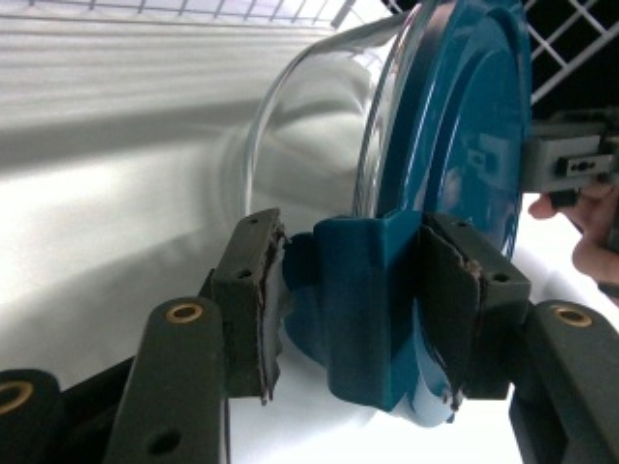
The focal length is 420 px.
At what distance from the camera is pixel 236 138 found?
206 millimetres

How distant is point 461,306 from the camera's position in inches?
3.04

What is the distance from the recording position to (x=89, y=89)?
0.555 feet

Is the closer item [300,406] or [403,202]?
[403,202]

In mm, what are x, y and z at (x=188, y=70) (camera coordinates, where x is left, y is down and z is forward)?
(61, -81, 211)

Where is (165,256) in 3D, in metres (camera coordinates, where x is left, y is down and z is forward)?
(0.052, 0.009, 0.151)

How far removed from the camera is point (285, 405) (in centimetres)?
16.3

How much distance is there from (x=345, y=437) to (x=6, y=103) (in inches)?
6.99

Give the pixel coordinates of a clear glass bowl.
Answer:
(314, 116)

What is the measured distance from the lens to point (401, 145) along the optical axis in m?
0.092

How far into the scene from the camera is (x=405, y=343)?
9.8 centimetres

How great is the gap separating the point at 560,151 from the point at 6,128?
0.215m

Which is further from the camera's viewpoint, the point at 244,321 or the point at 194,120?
the point at 194,120

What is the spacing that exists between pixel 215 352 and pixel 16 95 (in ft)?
0.472

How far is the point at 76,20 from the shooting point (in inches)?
7.27

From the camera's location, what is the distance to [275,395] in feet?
0.535

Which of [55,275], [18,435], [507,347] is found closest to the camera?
[18,435]

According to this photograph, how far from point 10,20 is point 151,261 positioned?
114 mm
